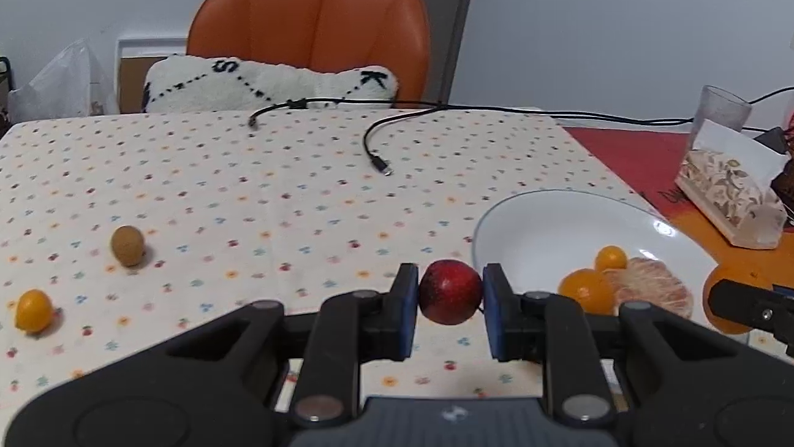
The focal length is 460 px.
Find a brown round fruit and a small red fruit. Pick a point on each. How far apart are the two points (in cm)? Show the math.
Brown round fruit: pixel (128, 244), depth ≈ 23.6 cm
Small red fruit: pixel (451, 290), depth ≈ 13.6 cm
Offset across the image ≈ 20.9 cm
Depth offset = 23.6 - 13.6 = 10.0 cm
Straight-line distance = sqrt(offset across the image^2 + depth offset^2) = sqrt(20.9^2 + 10.0^2) = 23.2 cm
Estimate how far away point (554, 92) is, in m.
1.374
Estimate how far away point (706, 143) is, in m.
0.513
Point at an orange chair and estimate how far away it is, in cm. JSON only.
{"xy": [312, 27], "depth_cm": 84.8}
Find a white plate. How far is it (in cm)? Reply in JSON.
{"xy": [538, 229], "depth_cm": 34.9}
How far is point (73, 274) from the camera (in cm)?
21.6
